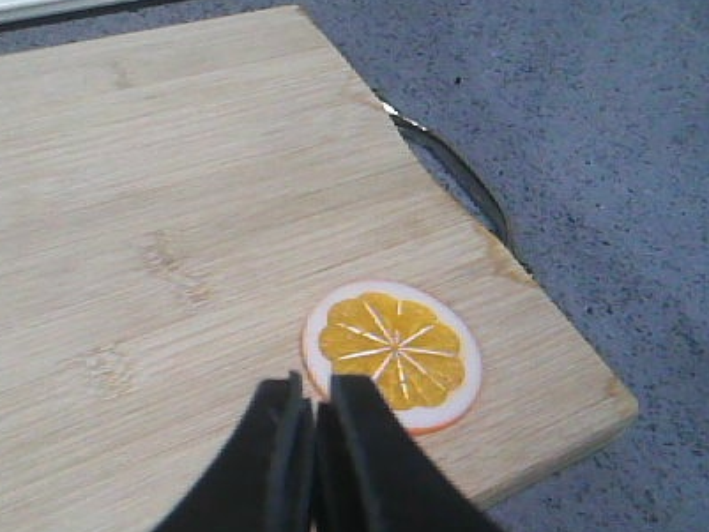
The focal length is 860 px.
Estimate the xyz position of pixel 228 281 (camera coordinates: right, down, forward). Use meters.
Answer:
(-0.043, 0.005, 0.293)

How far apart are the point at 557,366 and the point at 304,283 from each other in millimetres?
89

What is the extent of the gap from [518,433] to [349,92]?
0.162m

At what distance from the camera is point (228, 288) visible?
29.1cm

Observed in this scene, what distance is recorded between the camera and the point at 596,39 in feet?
1.484

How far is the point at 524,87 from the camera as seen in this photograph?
41.5 centimetres

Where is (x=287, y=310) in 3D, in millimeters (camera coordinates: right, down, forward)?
(-23, 15, 290)

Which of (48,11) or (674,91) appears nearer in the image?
(48,11)

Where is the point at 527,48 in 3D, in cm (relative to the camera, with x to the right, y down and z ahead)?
(8.7, -10.9, 43.7)

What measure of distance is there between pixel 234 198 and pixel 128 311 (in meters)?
0.063

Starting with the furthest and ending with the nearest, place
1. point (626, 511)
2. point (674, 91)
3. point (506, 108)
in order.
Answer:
1. point (674, 91)
2. point (506, 108)
3. point (626, 511)

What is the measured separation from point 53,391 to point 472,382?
5.11 inches

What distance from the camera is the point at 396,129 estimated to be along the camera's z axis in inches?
13.93

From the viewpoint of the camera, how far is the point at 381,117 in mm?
357

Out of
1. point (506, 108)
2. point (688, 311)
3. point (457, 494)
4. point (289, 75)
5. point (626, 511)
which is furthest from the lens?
point (506, 108)

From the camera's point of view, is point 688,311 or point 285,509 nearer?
point 285,509

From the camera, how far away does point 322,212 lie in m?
0.320

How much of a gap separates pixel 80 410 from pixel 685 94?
1.072ft

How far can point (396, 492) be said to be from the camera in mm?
88

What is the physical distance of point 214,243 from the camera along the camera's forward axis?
0.994 feet

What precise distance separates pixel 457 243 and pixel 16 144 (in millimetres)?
167

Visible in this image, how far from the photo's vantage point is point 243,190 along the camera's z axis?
321 mm

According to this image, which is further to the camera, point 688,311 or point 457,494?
point 688,311
